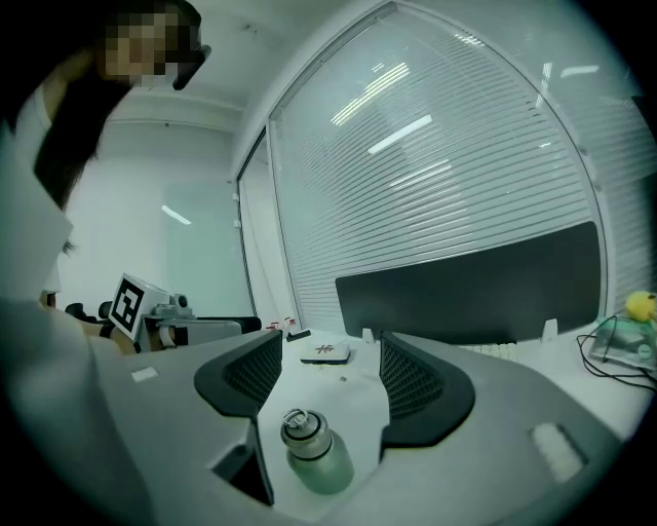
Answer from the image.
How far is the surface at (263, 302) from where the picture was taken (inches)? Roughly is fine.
66 in
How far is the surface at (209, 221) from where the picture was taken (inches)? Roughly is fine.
53 in
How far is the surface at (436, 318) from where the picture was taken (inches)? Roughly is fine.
13 in
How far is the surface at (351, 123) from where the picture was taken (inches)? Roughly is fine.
19 in
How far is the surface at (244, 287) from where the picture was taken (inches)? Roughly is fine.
59 in
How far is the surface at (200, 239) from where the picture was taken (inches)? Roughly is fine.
50 in
